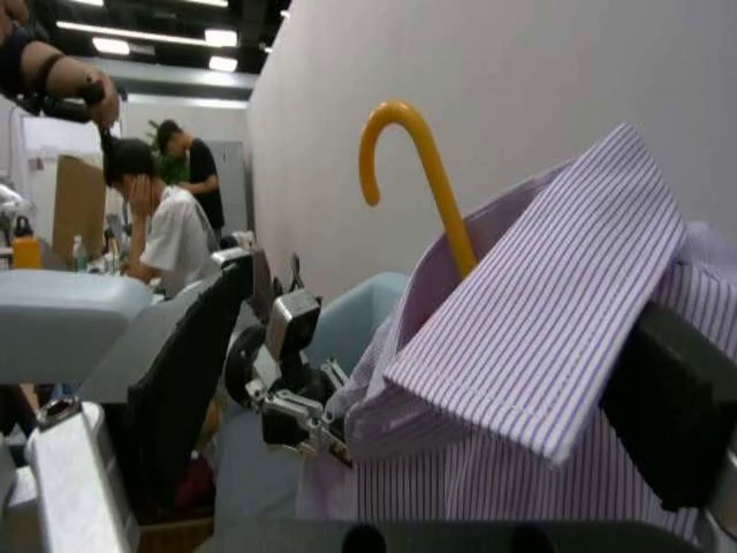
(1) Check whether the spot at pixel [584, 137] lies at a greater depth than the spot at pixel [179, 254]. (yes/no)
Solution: no
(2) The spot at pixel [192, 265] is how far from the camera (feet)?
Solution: 5.6ft
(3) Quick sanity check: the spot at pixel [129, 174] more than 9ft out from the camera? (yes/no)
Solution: no
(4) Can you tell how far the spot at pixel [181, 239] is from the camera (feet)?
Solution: 5.4ft
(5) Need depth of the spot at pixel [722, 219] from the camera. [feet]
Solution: 1.8ft
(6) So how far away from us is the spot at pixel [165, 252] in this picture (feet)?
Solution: 5.3ft
